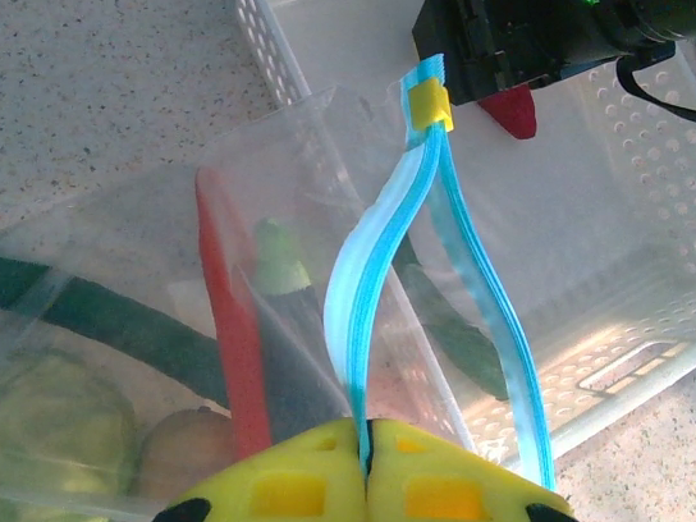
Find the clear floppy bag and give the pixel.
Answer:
[117, 253]

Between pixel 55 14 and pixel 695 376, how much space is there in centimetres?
51.8

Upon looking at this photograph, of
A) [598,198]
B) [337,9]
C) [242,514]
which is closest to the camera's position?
[242,514]

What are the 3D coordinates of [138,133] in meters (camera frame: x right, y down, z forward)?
(-0.130, -0.079, 0.312)

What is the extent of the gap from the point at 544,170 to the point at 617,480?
0.23 metres

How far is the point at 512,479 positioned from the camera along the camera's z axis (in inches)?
2.67

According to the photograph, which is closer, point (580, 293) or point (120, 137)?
point (120, 137)

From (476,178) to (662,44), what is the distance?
0.16 m

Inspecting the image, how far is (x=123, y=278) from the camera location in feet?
0.97

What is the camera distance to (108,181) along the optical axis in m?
0.30

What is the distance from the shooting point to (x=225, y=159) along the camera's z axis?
314mm

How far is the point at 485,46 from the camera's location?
0.799ft

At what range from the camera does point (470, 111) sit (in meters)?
0.37

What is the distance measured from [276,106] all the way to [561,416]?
26.2 centimetres

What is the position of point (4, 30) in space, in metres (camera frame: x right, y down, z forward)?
(-0.208, -0.140, 0.305)

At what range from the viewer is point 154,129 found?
31.5cm

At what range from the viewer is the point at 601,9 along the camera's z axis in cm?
20.2

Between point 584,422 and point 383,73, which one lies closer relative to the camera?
point 584,422
